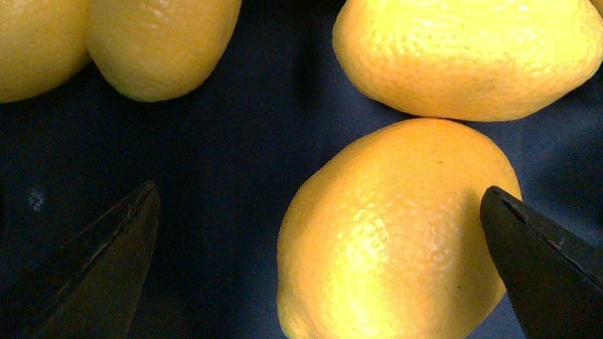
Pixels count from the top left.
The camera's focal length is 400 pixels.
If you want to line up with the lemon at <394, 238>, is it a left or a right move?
right
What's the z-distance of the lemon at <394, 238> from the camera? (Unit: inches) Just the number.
3.8
